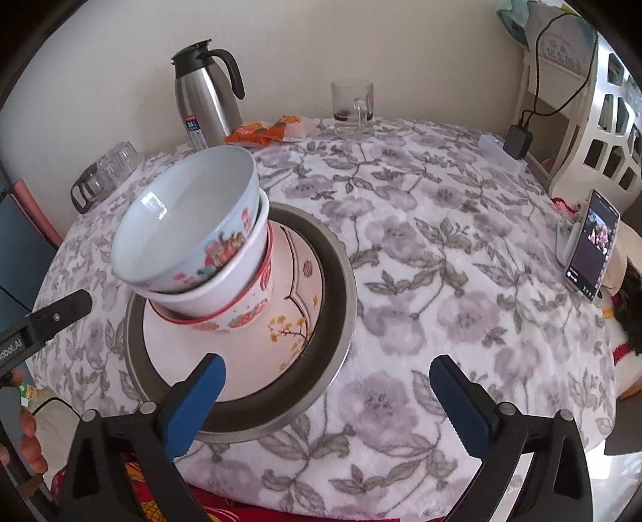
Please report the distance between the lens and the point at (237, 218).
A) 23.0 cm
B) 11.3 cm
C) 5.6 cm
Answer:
B)
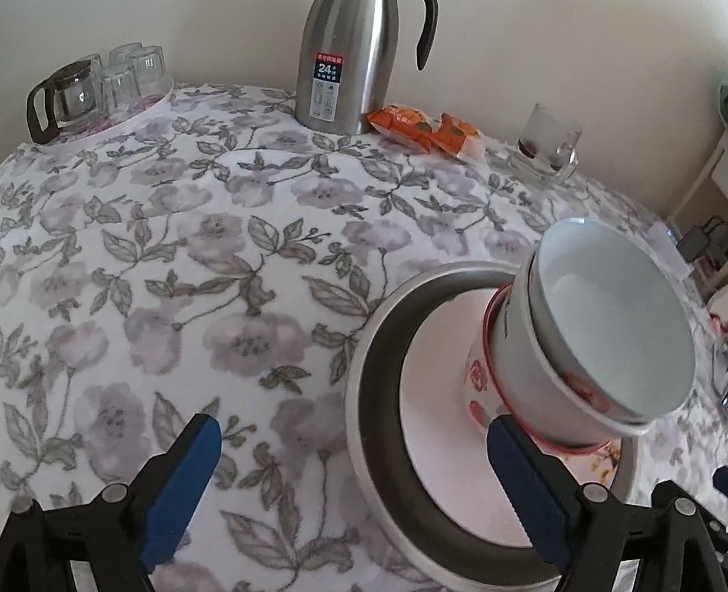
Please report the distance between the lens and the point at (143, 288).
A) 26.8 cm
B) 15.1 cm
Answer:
A)
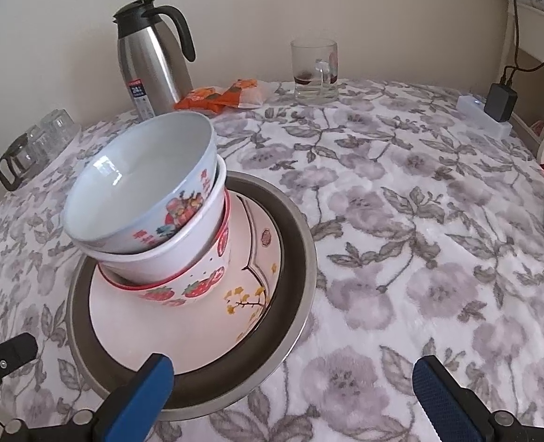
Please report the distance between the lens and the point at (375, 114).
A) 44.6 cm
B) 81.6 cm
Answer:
A)
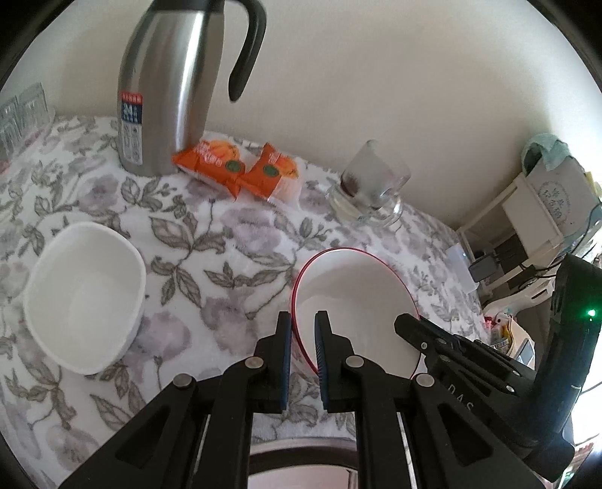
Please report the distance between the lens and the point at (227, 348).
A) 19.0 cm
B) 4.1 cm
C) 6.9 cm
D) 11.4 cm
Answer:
A)
